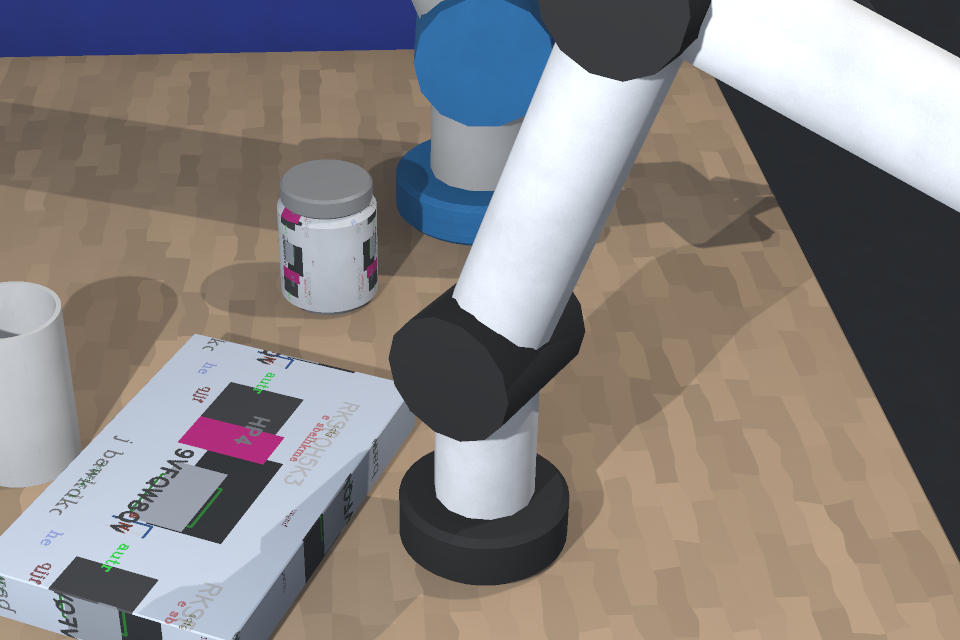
Input: In terms of distance to the camera, which is greater: the jar located at (327, 236) or the spot at (912, 382)?
Output: the spot at (912, 382)
Input: Quick one: depth of the spot at (594, 518), in cm?
Output: 98.3 cm
Input: Along the viewing direction, how far away is the spot at (421, 117), in cm?
Output: 143.9 cm
Input: The spot at (120, 514) — depth, in cm?
Output: 92.6 cm
Input: From where this photo was taken, how far away is the spot at (289, 399), in cm?
Output: 102.3 cm
